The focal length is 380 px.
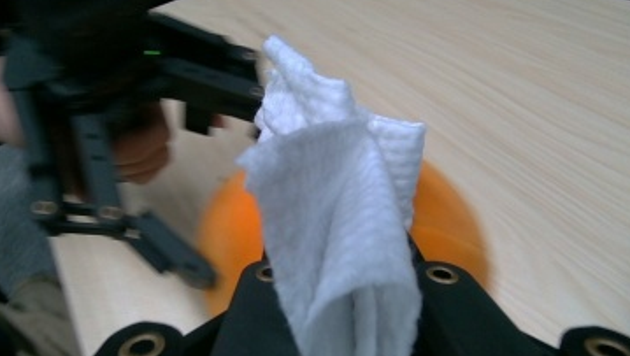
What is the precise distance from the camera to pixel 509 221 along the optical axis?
0.254 metres

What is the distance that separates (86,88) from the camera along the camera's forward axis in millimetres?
151

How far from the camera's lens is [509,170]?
0.924 feet

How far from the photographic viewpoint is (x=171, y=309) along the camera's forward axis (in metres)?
0.225

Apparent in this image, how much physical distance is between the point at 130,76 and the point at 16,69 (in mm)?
42

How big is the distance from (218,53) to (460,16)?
1.128 ft

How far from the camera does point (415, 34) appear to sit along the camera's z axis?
41.2cm

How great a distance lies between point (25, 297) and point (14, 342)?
74 mm

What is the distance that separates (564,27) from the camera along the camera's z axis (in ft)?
1.320

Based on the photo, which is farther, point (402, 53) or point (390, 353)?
point (402, 53)

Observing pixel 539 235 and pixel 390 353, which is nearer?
pixel 390 353

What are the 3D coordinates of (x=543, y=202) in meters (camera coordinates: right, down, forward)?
(0.152, 0.017, 0.262)

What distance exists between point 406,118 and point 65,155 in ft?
0.825

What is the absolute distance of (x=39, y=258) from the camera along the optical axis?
1.019m

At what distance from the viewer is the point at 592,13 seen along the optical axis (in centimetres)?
41.7

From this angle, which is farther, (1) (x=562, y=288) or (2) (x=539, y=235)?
(2) (x=539, y=235)

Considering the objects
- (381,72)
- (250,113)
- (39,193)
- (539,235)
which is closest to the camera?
(39,193)

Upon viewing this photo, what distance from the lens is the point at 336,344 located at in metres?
0.060

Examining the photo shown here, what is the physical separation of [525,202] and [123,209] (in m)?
0.246

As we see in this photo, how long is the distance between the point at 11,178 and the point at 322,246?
1.549 m

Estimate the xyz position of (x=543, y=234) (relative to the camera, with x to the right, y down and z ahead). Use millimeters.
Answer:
(144, 36, 247)

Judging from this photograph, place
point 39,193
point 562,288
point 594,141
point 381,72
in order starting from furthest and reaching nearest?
1. point 381,72
2. point 594,141
3. point 562,288
4. point 39,193

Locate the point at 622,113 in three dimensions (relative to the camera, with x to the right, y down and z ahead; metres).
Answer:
(0.243, -0.051, 0.314)
